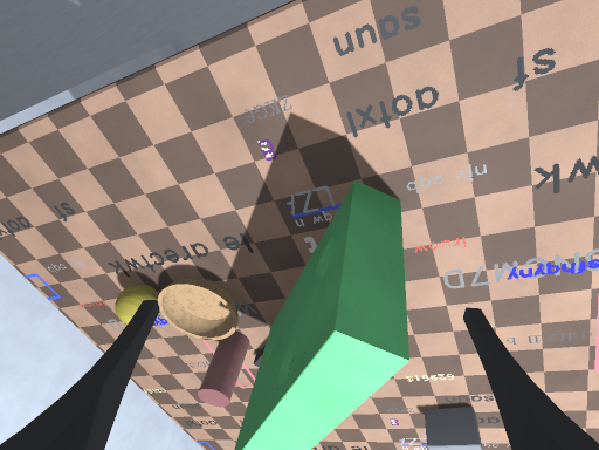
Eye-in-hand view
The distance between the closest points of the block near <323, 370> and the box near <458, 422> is 16.4 centimetres.
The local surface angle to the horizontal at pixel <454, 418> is 90 deg.
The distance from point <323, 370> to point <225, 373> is 20.6 centimetres.
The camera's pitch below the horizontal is 52 deg.
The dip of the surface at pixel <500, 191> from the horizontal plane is 0 deg.
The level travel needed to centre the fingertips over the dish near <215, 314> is 23.7 centimetres.
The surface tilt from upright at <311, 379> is 90 deg.
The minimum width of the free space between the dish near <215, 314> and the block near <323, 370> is 3.2 centimetres.
